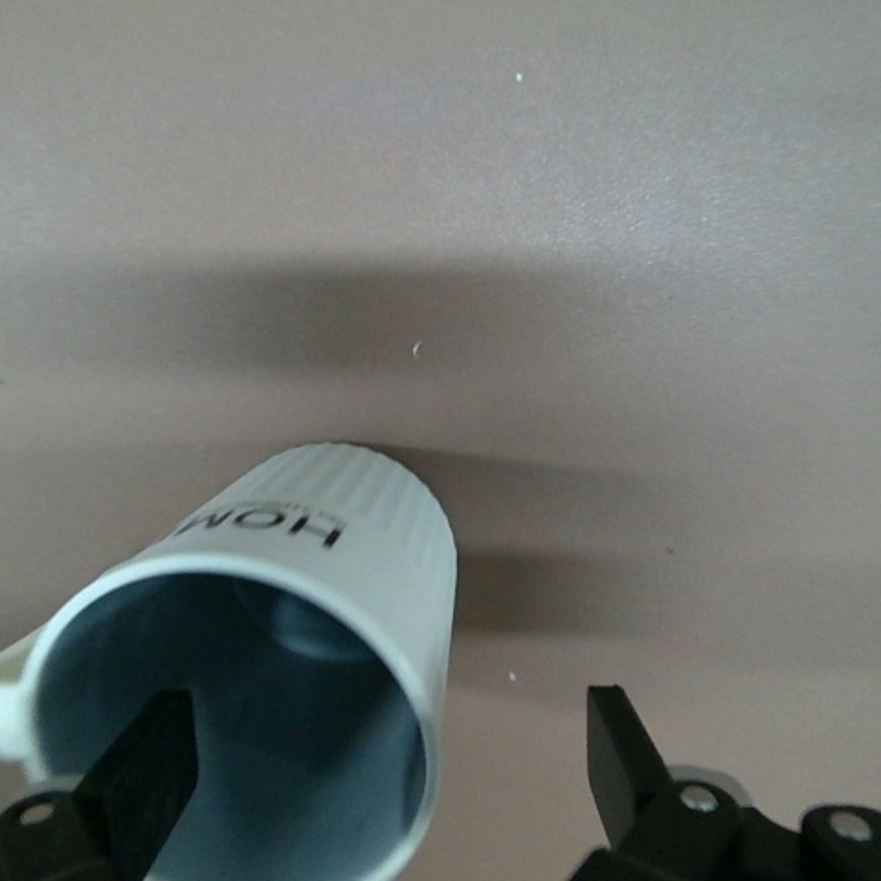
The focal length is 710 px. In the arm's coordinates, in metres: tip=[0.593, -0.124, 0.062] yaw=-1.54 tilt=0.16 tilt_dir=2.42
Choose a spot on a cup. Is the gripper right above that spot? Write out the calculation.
Cup: at (331, 549)
Spot straight below the gripper: (429, 572)
Gap right in the image: about -0.012 m
Gap up in the image: about 0.039 m
Image right, in the arm's axes = (cos(yaw), sin(yaw)) = (cos(-1.54), sin(-1.54)) = (0.031, -1.000)
Image up, in the arm's axes = (-sin(yaw), cos(yaw)) = (1.000, 0.031)
Move = gap right * image right + gap up * image up = -0.012 * (0.031, -1.000) + 0.039 * (1.000, 0.031) = (0.039, 0.013) m
Target = tip + move = (0.593, -0.124) + (0.039, 0.013) = (0.632, -0.111) m
Distance to move = sqrt(0.039^2 + 0.013^2) = 0.041 m
Lined up (within 0.02 m)? 0.041 >= 0.02, so no
